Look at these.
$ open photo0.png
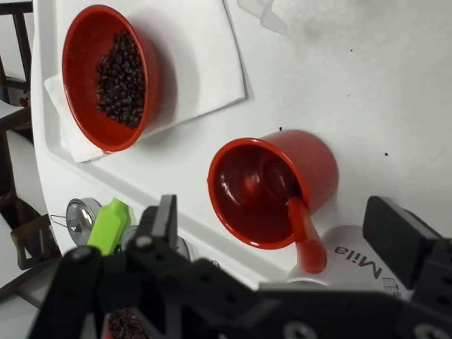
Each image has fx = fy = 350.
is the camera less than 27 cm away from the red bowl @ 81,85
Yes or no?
No
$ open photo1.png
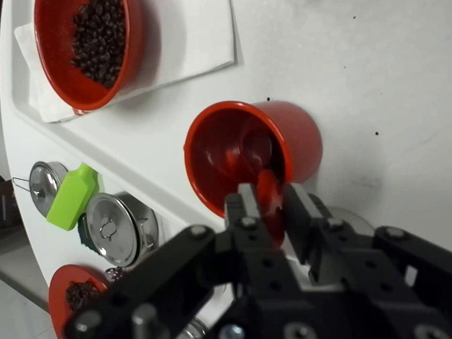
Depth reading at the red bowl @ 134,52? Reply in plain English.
The camera is 32.2 cm from the red bowl @ 134,52.
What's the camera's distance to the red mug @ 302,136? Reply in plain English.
It's 25.4 cm away.
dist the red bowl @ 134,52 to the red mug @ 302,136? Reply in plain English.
Around 18.0 cm.
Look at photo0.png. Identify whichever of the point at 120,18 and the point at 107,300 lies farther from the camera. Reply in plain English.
Looks like the point at 120,18.
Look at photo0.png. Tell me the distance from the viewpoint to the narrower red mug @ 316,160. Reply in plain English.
27.9 cm or so.
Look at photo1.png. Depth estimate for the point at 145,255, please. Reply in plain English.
Somewhere near 42.6 cm.
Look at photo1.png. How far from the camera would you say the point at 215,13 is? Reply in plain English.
That's 31.3 cm.
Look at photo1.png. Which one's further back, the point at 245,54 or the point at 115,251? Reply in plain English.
The point at 115,251 is the more distant one.
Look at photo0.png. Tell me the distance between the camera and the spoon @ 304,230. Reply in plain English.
It's about 19.2 cm away.
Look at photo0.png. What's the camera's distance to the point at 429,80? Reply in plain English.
25.4 cm from the camera.
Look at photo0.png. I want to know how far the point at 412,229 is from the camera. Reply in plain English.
Around 13.2 cm.
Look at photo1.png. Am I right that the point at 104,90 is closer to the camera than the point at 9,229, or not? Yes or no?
Yes
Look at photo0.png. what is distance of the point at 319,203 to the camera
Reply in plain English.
Approximately 27.6 cm.
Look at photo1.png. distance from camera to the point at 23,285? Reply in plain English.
Around 124.8 cm.
